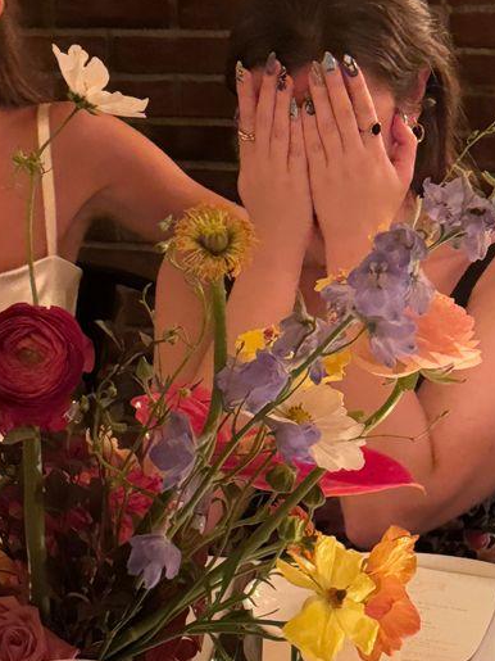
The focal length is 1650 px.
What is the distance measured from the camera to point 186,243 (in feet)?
2.84

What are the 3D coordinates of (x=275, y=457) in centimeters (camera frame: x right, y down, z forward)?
(2, 7, 94)

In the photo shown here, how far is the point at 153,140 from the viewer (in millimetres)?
3003

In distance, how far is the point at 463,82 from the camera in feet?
10.3

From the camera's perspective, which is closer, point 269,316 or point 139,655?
point 139,655

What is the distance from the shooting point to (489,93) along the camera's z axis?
10.3 feet

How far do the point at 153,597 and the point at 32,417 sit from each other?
171 mm

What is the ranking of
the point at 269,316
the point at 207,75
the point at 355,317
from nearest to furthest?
the point at 355,317
the point at 269,316
the point at 207,75

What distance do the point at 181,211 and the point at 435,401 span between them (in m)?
0.61

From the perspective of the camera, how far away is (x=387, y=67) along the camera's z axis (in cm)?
183

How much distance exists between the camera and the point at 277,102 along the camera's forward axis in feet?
6.12

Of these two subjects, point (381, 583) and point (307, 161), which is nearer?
point (381, 583)

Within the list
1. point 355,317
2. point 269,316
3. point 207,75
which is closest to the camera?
point 355,317

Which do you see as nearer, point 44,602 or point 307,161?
point 44,602

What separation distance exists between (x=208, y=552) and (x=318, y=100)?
0.93 metres

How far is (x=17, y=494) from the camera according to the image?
0.95 m

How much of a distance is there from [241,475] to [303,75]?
0.98 m

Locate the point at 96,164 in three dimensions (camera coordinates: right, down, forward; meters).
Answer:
(-0.21, -0.22, 2.23)

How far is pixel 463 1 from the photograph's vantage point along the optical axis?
10.1 feet

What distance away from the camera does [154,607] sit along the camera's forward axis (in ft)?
3.14

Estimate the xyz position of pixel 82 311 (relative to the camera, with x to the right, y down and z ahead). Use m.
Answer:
(-0.25, -0.03, 2.48)

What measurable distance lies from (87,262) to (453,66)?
900 millimetres

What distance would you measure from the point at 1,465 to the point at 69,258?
1.38m
